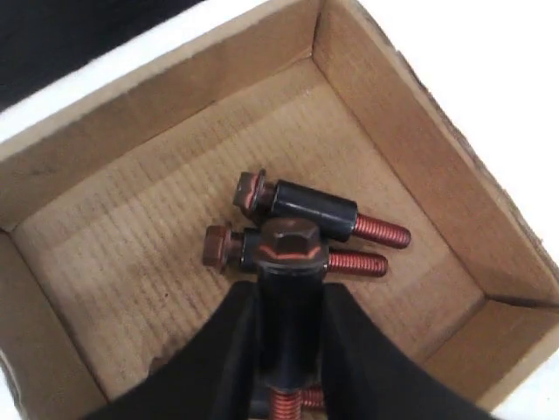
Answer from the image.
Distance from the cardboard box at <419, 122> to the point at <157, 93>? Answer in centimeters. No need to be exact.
It's about 10 centimeters.
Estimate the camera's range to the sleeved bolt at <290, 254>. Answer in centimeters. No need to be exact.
I'd say 11 centimeters.
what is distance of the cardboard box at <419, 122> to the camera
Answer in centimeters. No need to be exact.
17 centimeters from the camera.
